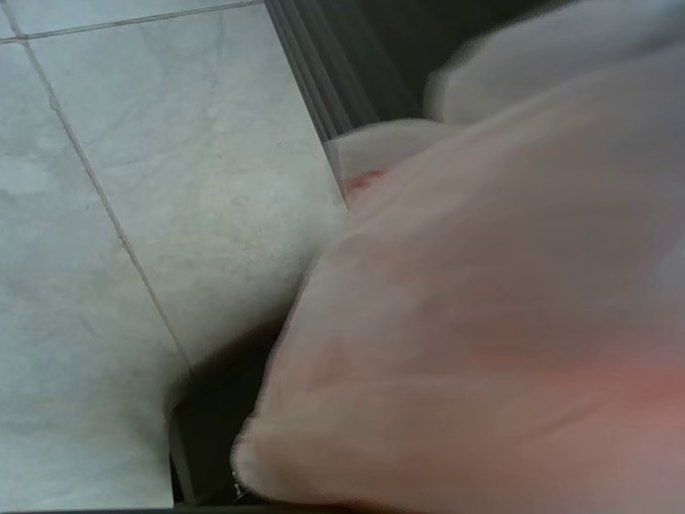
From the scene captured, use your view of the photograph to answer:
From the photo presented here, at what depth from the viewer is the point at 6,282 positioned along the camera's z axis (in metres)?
0.39

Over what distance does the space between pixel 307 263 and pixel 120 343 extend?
8.55 inches

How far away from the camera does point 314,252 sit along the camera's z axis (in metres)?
0.53

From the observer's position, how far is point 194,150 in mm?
378

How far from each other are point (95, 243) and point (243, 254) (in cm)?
13.6

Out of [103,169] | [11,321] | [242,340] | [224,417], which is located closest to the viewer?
[103,169]

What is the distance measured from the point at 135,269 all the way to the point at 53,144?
142 mm

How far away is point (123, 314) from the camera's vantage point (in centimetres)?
47.2

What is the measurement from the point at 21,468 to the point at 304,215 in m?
0.50

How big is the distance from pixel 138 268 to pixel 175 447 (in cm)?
24.8

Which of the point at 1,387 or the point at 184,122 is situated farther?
the point at 1,387

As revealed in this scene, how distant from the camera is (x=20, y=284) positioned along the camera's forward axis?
15.66 inches

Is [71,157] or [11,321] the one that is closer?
[71,157]

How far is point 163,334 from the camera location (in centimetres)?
51.8

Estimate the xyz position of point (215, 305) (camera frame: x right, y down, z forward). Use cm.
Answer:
(-14.1, 5.4, 52.2)

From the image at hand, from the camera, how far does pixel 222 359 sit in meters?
0.60

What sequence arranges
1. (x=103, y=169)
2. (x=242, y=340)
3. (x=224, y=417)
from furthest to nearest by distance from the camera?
(x=242, y=340) > (x=224, y=417) > (x=103, y=169)

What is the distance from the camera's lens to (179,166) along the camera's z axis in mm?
383

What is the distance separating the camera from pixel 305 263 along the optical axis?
53.8cm

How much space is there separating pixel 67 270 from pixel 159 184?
114mm

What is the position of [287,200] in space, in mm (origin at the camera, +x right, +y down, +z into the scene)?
(-54, -56, 460)

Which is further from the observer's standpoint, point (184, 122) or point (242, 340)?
point (242, 340)

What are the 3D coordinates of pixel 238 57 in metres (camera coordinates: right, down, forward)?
(-0.075, -0.145, 0.341)
